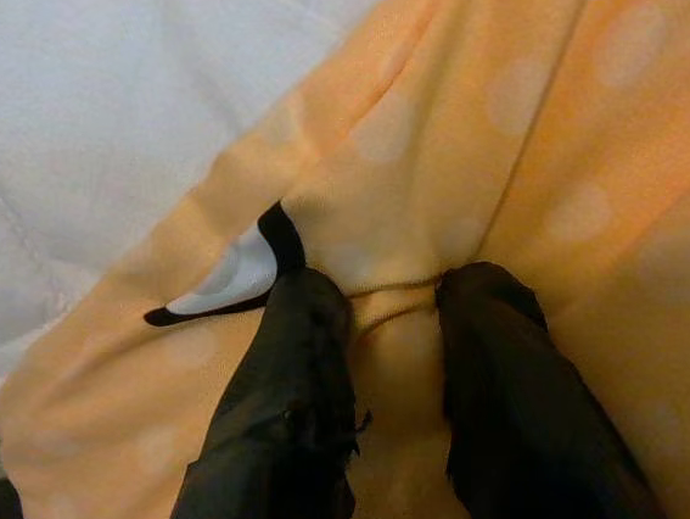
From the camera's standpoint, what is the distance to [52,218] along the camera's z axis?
114mm

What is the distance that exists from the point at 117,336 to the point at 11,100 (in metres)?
0.056

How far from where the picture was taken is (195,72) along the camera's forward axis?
0.336 ft

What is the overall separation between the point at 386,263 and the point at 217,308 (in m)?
0.036

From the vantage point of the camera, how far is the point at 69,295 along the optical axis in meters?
0.122

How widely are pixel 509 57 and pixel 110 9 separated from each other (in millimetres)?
82

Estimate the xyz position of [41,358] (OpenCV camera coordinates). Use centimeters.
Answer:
(-7.1, 2.3, 11.7)

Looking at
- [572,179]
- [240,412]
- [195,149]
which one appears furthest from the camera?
[195,149]

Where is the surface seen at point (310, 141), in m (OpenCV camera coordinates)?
(-0.007, -0.023, 0.095)

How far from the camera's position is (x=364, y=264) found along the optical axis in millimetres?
92

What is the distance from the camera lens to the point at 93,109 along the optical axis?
10.7 cm

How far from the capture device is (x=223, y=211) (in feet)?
0.330

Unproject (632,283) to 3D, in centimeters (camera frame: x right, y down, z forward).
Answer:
(4.7, 0.4, 8.0)

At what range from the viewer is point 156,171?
107 mm

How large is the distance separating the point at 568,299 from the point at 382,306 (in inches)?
1.31

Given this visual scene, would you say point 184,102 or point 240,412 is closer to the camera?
point 240,412

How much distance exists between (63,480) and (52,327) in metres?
0.035

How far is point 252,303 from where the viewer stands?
0.325 ft

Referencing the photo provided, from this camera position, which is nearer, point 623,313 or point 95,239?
point 623,313

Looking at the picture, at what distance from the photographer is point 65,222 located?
0.372 feet

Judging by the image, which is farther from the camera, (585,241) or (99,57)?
(99,57)

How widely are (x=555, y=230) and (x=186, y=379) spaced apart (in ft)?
0.257

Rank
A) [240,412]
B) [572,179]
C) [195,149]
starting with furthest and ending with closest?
1. [195,149]
2. [572,179]
3. [240,412]
